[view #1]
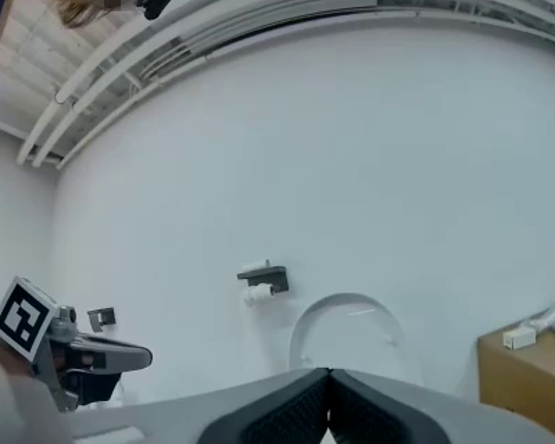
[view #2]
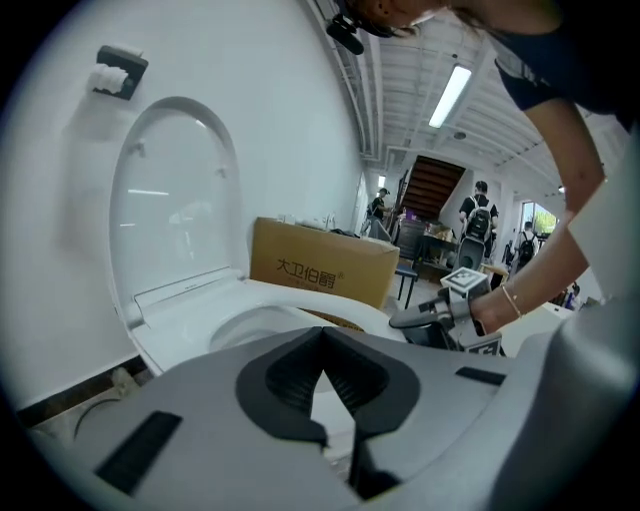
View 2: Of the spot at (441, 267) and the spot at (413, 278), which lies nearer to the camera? The spot at (413, 278)
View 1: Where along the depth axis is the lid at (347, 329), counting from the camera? About 52.0 cm
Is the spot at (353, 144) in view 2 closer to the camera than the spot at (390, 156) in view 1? No
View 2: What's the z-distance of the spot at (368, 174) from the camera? About 431.6 cm
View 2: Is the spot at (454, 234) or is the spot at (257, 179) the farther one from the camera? The spot at (454, 234)
